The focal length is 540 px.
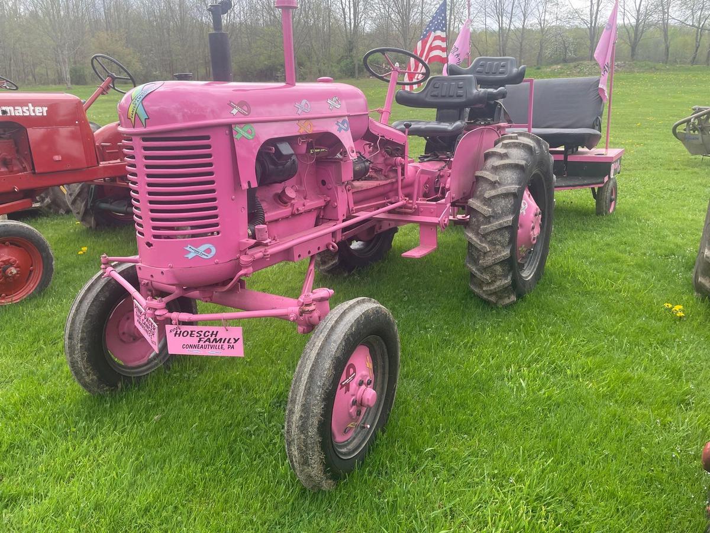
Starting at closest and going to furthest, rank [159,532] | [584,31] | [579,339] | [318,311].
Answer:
[159,532] → [318,311] → [579,339] → [584,31]

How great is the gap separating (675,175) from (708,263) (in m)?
6.06

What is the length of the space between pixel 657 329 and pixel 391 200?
1.98 m

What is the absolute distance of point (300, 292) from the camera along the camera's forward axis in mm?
4441

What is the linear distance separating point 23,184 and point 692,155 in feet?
37.7

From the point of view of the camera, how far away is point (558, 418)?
2703 millimetres

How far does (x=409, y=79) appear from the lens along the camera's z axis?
18.7ft

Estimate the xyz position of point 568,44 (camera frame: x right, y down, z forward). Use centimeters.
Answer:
(1644, -1703, 4128)

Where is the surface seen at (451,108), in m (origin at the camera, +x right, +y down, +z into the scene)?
(0.81, -1.33, 4.52)

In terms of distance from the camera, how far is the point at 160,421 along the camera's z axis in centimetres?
274

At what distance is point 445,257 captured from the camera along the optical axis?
5102mm

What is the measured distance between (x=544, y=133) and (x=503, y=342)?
387 centimetres

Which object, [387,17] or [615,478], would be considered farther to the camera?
[387,17]

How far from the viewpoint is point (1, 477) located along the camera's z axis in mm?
2396

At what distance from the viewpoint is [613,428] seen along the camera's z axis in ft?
8.54

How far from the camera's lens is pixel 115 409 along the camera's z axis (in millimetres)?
2820

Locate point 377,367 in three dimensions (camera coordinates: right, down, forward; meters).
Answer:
(0.11, 0.49, 2.62)

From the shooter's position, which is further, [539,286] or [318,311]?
[539,286]

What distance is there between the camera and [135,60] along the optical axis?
105 feet

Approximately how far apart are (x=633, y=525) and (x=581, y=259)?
3.23 m

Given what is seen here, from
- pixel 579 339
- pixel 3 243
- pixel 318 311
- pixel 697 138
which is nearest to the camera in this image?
pixel 318 311

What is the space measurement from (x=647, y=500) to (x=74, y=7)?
42.9 meters

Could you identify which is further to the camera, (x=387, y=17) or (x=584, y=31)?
(x=584, y=31)
